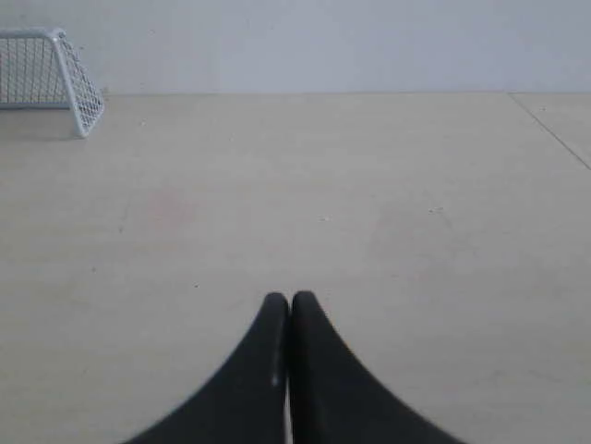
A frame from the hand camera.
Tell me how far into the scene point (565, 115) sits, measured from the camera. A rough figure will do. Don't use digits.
sixty-two centimetres

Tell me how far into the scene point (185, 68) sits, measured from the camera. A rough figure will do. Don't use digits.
sixty-three centimetres

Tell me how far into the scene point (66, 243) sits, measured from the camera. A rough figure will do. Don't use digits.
forty centimetres

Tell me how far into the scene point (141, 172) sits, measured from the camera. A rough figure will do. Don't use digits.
forty-nine centimetres

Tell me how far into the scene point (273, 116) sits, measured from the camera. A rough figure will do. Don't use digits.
sixty-one centimetres

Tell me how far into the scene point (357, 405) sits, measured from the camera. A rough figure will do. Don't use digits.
seven centimetres

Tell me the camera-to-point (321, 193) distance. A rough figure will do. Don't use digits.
forty-six centimetres

